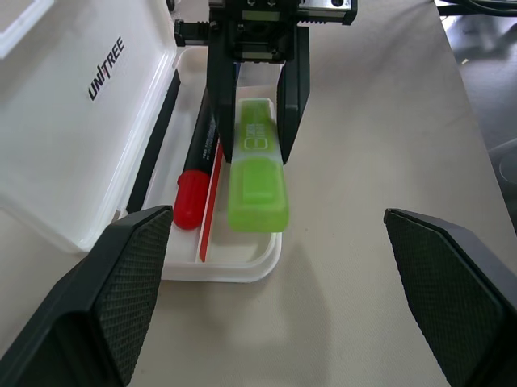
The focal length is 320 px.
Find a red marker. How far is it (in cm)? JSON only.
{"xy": [195, 179], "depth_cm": 16.2}
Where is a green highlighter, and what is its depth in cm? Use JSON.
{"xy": [257, 197], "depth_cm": 13.5}
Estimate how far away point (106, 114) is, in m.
0.162
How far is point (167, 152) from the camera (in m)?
0.199
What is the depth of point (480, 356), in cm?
6.2
